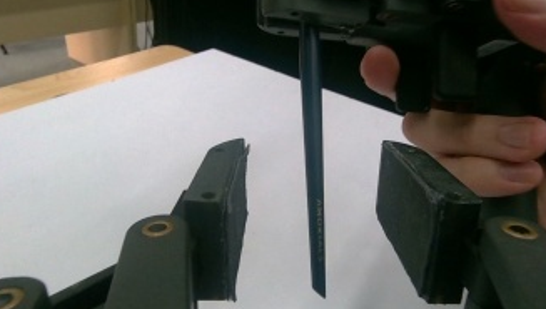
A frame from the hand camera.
| more remote of pixel column 408, row 217 and pixel column 224, row 25 | Pixel column 224, row 25. |
| depth reading for pixel column 438, row 141 | 15.8 centimeters. |
| distance camera to pixel column 49, row 199 | 27.9 centimeters. |
| depth of pixel column 343, row 152 | 39.3 centimeters. |
| camera depth of pixel column 288, row 99 | 48.2 centimeters. |
